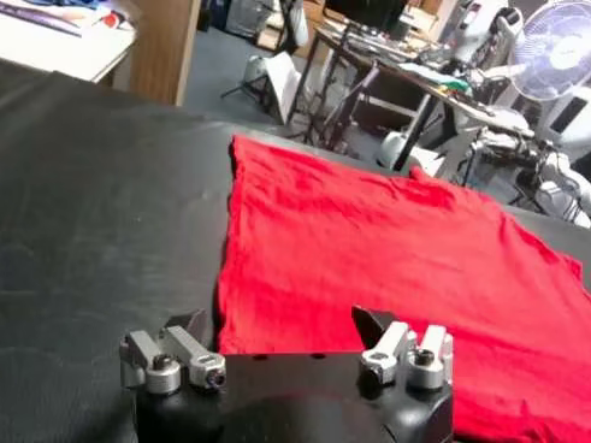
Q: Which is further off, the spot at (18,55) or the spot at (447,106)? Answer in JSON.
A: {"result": "spot at (447,106)"}
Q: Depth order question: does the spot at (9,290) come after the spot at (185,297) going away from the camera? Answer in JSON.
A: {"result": false}
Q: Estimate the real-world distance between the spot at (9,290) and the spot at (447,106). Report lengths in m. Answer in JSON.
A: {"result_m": 3.216}
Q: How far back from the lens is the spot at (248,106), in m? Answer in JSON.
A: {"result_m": 3.348}
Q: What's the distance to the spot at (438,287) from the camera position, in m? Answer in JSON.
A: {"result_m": 0.433}
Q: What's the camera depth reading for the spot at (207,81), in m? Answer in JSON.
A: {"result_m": 3.537}
